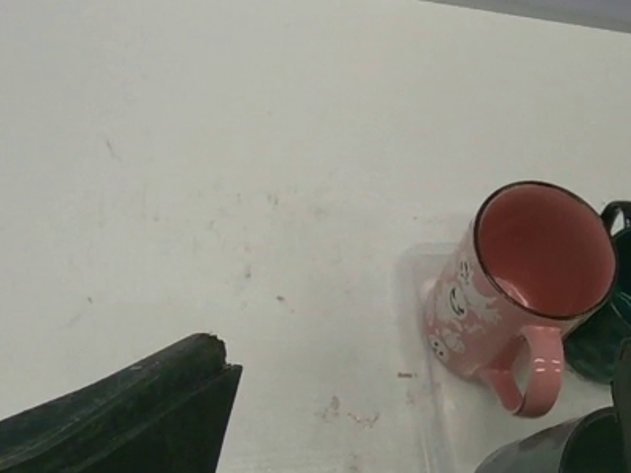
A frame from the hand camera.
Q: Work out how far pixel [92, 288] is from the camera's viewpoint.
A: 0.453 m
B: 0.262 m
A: A
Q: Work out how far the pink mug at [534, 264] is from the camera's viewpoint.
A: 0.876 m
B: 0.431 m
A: B
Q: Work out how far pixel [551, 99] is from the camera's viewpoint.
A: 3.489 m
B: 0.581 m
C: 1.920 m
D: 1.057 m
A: B
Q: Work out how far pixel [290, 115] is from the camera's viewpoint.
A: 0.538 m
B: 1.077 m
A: A
